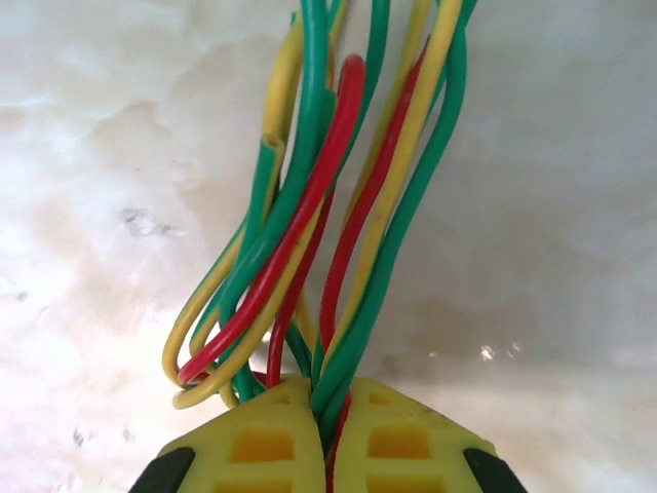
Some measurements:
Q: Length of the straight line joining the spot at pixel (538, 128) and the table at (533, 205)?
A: approximately 0.017 m
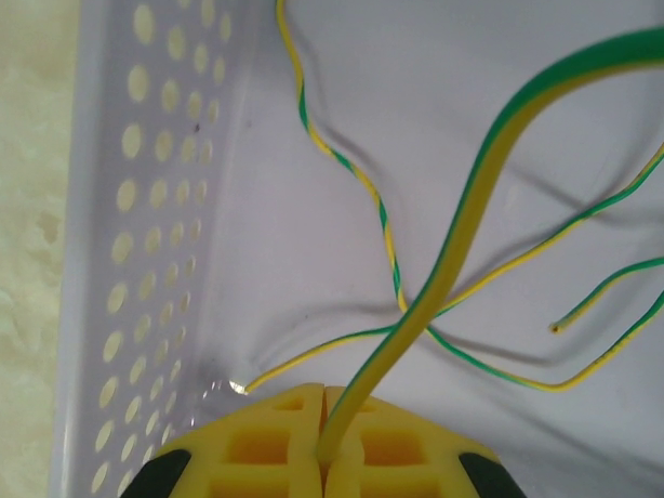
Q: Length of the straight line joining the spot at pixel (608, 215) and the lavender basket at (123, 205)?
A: approximately 0.174 m
